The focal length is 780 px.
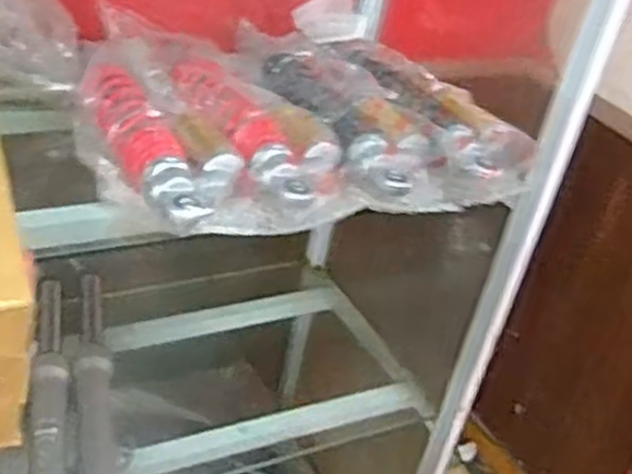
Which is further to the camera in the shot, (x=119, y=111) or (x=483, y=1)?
(x=483, y=1)

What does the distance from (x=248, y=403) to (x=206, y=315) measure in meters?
0.267

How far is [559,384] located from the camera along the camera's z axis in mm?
1430

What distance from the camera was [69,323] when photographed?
1.030m

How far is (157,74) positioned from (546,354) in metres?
0.923

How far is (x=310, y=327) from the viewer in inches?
55.17

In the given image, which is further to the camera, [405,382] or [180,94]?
[405,382]

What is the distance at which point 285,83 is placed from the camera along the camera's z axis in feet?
2.968

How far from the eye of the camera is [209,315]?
3.868 feet

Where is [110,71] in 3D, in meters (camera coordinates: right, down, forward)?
(-0.217, -0.175, 0.806)

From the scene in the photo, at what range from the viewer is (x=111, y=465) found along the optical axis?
2.832ft

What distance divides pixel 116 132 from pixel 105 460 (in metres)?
0.378

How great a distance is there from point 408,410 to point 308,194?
48.6 centimetres

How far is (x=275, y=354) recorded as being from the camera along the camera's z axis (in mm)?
1388

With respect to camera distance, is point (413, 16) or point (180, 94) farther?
point (413, 16)

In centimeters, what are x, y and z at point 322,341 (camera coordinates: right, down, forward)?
(0.8, 19.5, 148.5)

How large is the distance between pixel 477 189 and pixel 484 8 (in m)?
0.594

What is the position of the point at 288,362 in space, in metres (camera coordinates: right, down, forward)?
(-0.052, 0.222, 1.404)

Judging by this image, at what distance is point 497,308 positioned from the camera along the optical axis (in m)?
0.944

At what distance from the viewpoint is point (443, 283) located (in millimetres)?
1272

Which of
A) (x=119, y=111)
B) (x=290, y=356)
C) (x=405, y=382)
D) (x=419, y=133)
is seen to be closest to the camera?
(x=119, y=111)

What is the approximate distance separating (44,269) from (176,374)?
0.311m

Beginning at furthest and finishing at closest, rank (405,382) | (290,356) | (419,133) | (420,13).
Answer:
(290,356)
(420,13)
(405,382)
(419,133)
